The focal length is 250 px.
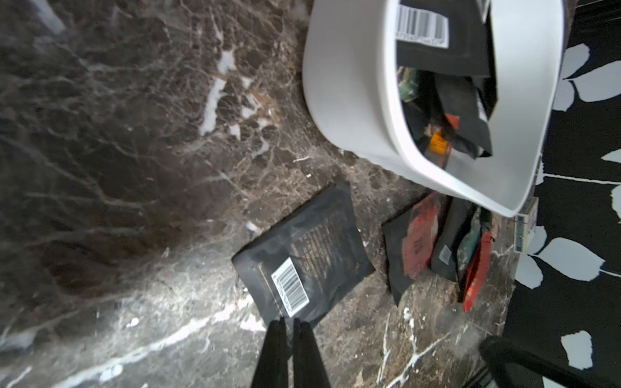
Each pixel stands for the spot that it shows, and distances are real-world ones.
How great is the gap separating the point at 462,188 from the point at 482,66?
0.062 meters

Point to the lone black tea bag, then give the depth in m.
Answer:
(305,253), 0.159 m

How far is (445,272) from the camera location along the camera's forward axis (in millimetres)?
306

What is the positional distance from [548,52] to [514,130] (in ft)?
0.206

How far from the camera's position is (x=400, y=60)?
129mm

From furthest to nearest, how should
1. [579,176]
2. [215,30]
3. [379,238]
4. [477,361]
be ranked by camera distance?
[579,176] → [477,361] → [379,238] → [215,30]

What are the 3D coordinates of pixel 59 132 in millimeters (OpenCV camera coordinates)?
(-86, -20, 80)

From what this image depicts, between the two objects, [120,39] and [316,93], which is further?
[316,93]

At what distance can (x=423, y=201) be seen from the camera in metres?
0.245

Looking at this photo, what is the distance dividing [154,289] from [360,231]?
5.56 inches

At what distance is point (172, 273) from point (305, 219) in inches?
3.03

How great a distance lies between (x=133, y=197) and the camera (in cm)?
9.6

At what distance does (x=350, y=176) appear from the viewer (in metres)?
0.179

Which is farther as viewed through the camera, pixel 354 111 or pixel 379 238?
pixel 379 238

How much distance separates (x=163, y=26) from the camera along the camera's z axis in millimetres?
94

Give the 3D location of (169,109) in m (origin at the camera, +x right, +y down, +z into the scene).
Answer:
(-0.059, -0.033, 0.100)

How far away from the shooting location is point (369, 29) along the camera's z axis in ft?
0.286

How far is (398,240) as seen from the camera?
22.4 centimetres
